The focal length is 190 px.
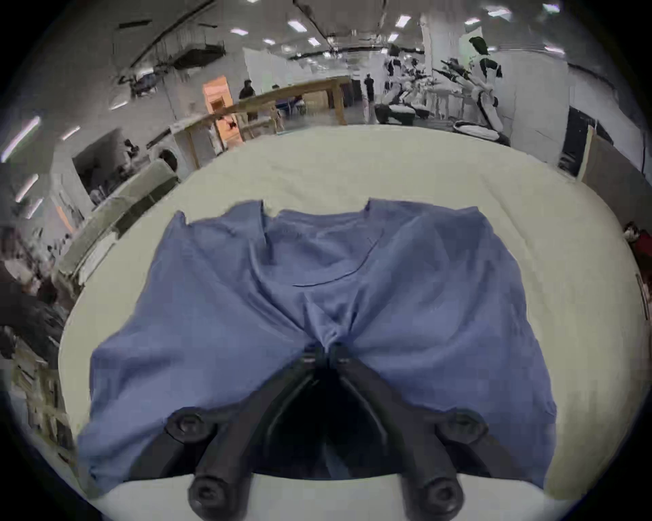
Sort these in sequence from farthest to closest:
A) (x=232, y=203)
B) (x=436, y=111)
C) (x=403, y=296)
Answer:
1. (x=436, y=111)
2. (x=232, y=203)
3. (x=403, y=296)

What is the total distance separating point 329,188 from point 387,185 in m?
0.090

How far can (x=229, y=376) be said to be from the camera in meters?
0.131

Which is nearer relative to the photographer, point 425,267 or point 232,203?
point 425,267

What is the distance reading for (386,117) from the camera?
2556 mm

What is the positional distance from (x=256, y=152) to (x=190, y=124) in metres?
1.566

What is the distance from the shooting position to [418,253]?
17.3 centimetres

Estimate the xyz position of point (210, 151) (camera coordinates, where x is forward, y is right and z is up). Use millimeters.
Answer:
(1845, -1431, 1357)

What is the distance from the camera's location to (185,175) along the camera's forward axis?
169.5cm

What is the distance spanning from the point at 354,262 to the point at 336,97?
62.58 inches

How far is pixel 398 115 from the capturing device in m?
2.454

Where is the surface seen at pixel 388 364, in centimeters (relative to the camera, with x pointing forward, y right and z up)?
(12.6, 4.6, -7.7)

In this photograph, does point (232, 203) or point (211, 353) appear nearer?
point (211, 353)

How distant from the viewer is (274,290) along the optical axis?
171mm

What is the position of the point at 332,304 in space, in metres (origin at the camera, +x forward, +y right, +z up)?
(0.156, 0.005, -0.036)

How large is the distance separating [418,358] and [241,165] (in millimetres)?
667

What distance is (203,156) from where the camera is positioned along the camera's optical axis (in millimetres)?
1731

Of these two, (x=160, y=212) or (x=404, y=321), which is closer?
(x=404, y=321)

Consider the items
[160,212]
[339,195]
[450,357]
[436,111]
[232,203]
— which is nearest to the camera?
[450,357]

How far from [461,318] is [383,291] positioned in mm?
75

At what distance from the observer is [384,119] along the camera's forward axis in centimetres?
260.3

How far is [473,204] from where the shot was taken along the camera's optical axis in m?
0.208

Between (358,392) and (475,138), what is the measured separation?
0.912m
